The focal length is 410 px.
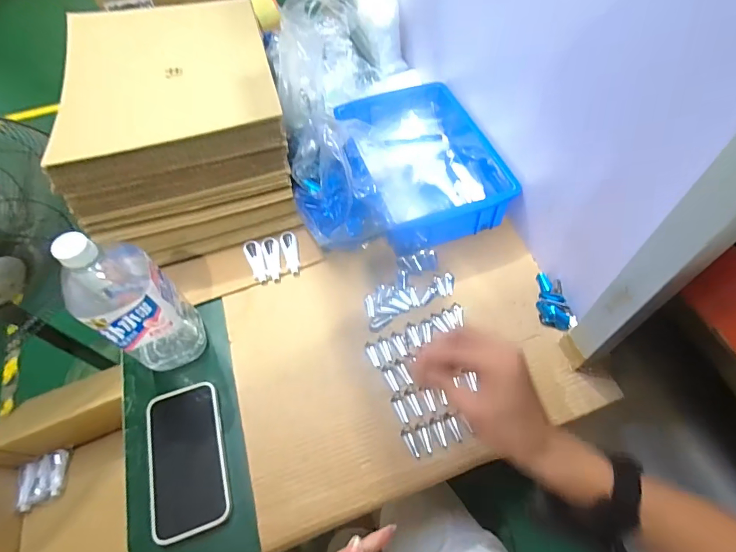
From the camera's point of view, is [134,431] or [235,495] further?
[134,431]

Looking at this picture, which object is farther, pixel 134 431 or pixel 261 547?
pixel 134 431

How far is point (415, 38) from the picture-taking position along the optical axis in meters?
0.82

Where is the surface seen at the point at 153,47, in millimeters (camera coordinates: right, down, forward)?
(-343, -369, 700)

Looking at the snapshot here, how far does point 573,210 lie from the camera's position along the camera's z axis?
1.734 ft

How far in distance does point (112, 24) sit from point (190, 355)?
1.866 ft

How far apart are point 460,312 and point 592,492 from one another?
31.2 cm

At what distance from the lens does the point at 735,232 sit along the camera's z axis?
0.29m

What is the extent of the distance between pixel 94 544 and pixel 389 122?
908 millimetres

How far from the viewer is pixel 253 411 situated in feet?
1.81

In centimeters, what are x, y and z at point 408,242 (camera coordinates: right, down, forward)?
(6.5, -5.2, 64.8)

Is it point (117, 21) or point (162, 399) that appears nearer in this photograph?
point (162, 399)

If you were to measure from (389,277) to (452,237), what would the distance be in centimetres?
12.5

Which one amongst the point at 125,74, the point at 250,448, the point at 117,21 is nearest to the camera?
the point at 250,448

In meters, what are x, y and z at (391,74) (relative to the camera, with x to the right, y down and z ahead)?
(0.052, -0.428, 0.879)

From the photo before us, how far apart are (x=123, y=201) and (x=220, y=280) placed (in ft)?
0.55

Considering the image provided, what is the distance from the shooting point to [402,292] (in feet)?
2.03

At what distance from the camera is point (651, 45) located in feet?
1.35

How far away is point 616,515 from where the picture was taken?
12.33 inches

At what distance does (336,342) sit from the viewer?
0.59 meters

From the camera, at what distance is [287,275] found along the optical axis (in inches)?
25.77

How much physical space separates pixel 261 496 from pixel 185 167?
44.2cm

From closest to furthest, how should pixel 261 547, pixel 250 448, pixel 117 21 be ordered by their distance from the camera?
1. pixel 261 547
2. pixel 250 448
3. pixel 117 21
